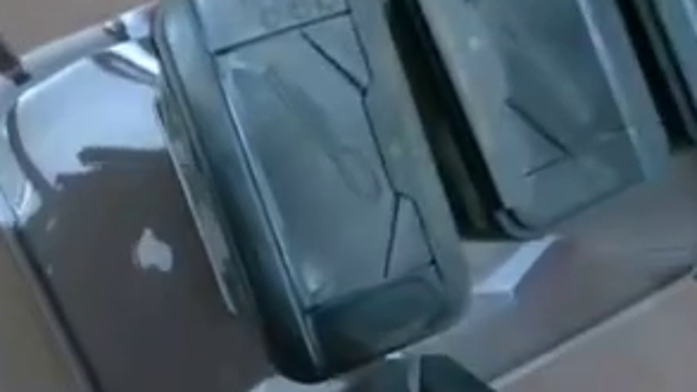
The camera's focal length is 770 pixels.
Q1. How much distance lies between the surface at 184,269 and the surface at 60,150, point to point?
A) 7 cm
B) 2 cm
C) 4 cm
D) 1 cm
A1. C

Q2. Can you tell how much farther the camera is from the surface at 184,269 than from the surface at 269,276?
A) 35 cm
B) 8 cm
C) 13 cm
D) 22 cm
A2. B

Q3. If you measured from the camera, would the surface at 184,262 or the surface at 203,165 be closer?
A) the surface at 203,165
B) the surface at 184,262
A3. A

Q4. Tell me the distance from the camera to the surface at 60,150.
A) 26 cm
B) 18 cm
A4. B

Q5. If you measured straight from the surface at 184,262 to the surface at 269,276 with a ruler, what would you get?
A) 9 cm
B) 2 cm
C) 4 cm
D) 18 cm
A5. A

